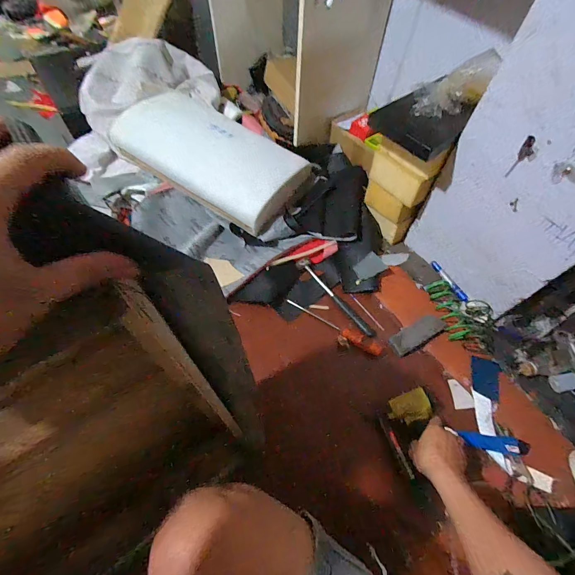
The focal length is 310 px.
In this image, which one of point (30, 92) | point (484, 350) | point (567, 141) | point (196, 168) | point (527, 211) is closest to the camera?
point (567, 141)

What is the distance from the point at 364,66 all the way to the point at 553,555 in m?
1.19

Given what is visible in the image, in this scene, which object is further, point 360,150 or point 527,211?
point 360,150

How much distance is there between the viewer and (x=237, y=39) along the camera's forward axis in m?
1.10

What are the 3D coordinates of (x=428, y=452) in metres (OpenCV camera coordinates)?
(0.229, 0.267, 0.505)

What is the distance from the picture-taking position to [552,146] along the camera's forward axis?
0.52 meters

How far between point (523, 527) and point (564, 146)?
0.67m

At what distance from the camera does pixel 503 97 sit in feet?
1.73

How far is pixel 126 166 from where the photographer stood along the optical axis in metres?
0.99

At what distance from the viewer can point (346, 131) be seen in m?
0.94

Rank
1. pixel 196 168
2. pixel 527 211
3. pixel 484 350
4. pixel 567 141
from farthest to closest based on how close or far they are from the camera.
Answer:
pixel 196 168
pixel 484 350
pixel 527 211
pixel 567 141

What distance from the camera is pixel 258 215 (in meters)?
0.85

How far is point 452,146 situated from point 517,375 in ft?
1.74

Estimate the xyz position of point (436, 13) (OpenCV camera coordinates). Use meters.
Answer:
(0.349, -0.644, 0.733)

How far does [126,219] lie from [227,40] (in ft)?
2.44

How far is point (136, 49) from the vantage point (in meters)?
1.00

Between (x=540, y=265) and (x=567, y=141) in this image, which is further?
(x=540, y=265)

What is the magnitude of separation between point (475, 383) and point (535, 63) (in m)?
0.60

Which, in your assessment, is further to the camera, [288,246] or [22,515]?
[288,246]

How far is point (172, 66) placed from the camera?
3.481 feet

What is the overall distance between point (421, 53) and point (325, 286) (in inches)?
25.77

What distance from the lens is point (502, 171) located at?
595 mm

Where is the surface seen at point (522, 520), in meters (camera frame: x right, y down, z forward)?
(0.433, 0.428, 0.574)
